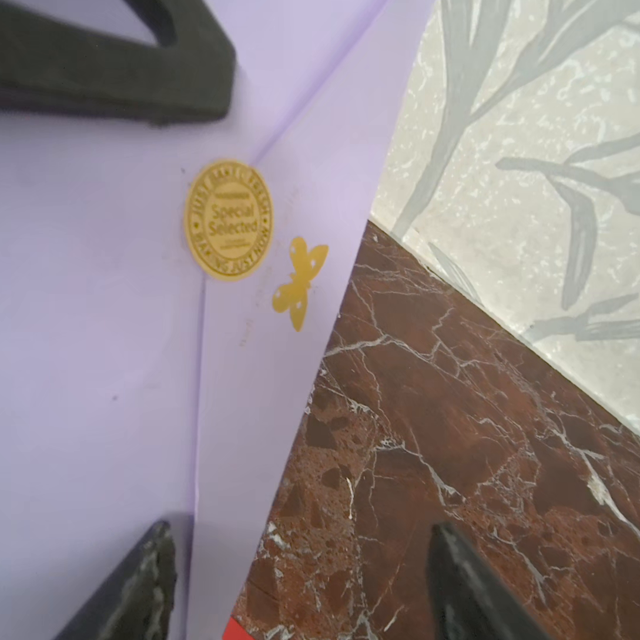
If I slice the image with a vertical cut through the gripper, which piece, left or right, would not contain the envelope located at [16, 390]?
right

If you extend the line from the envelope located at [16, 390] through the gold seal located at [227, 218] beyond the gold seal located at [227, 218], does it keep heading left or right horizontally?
right

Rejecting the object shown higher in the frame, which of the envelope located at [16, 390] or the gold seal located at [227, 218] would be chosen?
the envelope

